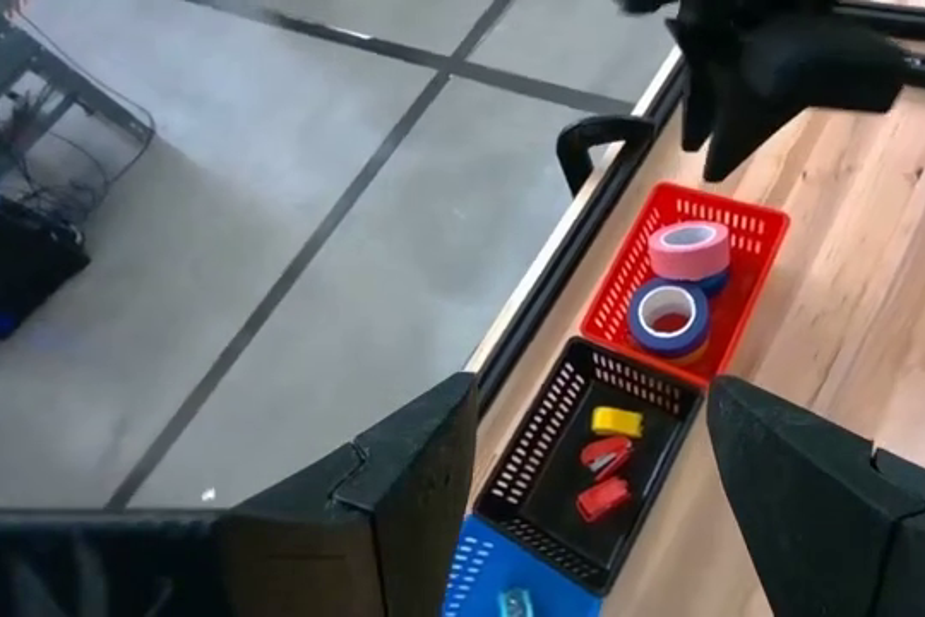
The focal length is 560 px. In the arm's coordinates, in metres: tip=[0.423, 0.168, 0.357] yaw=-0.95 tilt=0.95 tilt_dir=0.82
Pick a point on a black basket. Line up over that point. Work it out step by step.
Black basket: at (538, 480)
Where the gripper would land: (691, 597)
Offset right in the picture ≈ -0.108 m
Offset up in the picture ≈ 0.087 m
Picture right, in the arm's axes = (cos(yaw), sin(yaw)) = (cos(-0.95), sin(-0.95)) = (0.582, -0.813)
Picture up, in the arm's axes = (-sin(yaw), cos(yaw)) = (0.813, 0.582)
Move = offset right × picture right + offset up × picture up = -0.108 × (0.582, -0.813) + 0.087 × (0.813, 0.582) = (0.008, 0.138) m
Goal = tip + move = (0.423, 0.168) + (0.008, 0.138) = (0.431, 0.306) m
Distance to move = √(0.008² + 0.138²) = 0.138 m
Lined up to begin with (within 0.02 m)? 0.138 ≥ 0.02, so no
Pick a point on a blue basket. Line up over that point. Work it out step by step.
Blue basket: at (494, 568)
Where the gripper would land: (691, 597)
Offset right in the picture ≈ -0.147 m
Offset up in the picture ≈ 0.024 m
Picture right, in the arm's axes = (cos(yaw), sin(yaw)) = (cos(-0.95), sin(-0.95)) = (0.582, -0.813)
Picture up, in the arm's axes = (-sin(yaw), cos(yaw)) = (0.813, 0.582)
Move = offset right × picture right + offset up × picture up = -0.147 × (0.582, -0.813) + 0.024 × (0.813, 0.582) = (-0.066, 0.133) m
Goal = tip + move = (0.423, 0.168) + (-0.066, 0.133) = (0.357, 0.301) m
Distance to move = √((-0.066)² + 0.133²) = 0.148 m
Lined up to begin with (within 0.02 m)? 0.148 ≥ 0.02, so no
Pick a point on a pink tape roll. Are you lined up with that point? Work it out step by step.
Pink tape roll: at (687, 245)
Where the gripper would land: (691, 597)
Offset right in the picture ≈ 0.034 m
Offset up in the picture ≈ 0.230 m
Picture right, in the arm's axes = (cos(yaw), sin(yaw)) = (cos(-0.95), sin(-0.95)) = (0.582, -0.813)
Picture up, in the arm's axes = (-sin(yaw), cos(yaw)) = (0.813, 0.582)
Move = offset right × picture right + offset up × picture up = 0.034 × (0.582, -0.813) + 0.230 × (0.813, 0.582) = (0.207, 0.106) m
Goal = tip + move = (0.423, 0.168) + (0.207, 0.106) = (0.630, 0.274) m
Distance to move = √(0.207² + 0.106²) = 0.233 m
Lined up (within 0.02 m)? 0.233 ≥ 0.02, so no
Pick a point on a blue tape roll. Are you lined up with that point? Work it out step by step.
Blue tape roll: at (665, 297)
Where the gripper would land: (691, 597)
Offset right in the picture ≈ 0.012 m, ignoring height (the point only appears left of the landing spot because of the viewpoint)
Offset up in the picture ≈ 0.206 m
Picture right, in the arm's axes = (cos(yaw), sin(yaw)) = (cos(-0.95), sin(-0.95)) = (0.582, -0.813)
Picture up, in the arm's axes = (-sin(yaw), cos(yaw)) = (0.813, 0.582)
Move = offset right × picture right + offset up × picture up = 0.012 × (0.582, -0.813) + 0.206 × (0.813, 0.582) = (0.174, 0.110) m
Goal = tip + move = (0.423, 0.168) + (0.174, 0.110) = (0.597, 0.278) m
Distance to move = √(0.174² + 0.110²) = 0.206 m
Lined up (within 0.02 m)? 0.206 ≥ 0.02, so no
